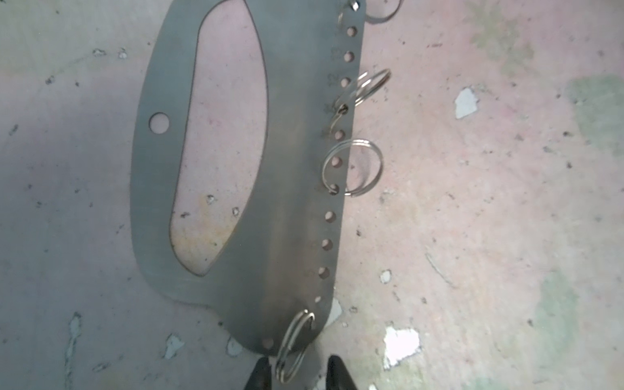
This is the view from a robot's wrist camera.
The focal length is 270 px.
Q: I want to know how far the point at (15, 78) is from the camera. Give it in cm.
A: Around 10.1 cm
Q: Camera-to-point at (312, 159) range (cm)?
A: Around 10.8 cm
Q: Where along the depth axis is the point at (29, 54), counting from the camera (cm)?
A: Around 10.3 cm
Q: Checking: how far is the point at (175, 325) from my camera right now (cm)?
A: Around 9.6 cm
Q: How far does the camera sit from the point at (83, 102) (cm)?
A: Around 10.3 cm
